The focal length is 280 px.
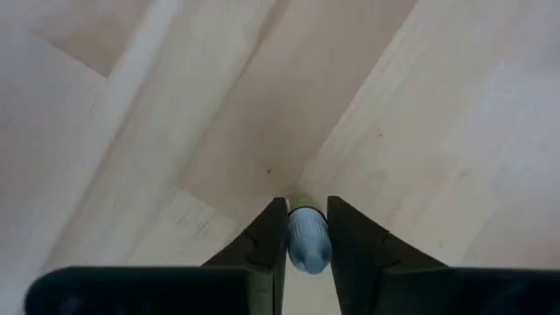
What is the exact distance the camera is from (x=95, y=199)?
12.8 centimetres

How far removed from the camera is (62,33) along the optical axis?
0.118m

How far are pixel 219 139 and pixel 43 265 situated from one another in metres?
0.101

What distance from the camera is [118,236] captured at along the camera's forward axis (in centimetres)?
13.1

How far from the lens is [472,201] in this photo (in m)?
0.142

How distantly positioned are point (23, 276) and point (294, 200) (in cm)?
13.1

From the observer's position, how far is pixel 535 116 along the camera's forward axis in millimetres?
138

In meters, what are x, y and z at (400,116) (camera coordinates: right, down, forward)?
(0.056, -0.021, 0.133)

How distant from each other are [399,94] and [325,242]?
0.082 m

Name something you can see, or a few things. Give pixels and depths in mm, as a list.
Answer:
- pale blue cap [307, 243]: 88 mm

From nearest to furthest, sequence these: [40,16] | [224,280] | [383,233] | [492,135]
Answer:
1. [224,280]
2. [383,233]
3. [40,16]
4. [492,135]

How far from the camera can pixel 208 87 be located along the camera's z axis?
4.93 inches

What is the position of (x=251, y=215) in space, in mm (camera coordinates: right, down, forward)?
(-15, 26, 134)

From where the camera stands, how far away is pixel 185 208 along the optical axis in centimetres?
13.2

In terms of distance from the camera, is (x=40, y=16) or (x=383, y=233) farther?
(x=40, y=16)

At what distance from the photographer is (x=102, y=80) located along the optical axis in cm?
12.2

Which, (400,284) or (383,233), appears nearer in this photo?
(400,284)

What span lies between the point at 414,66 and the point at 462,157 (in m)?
0.051
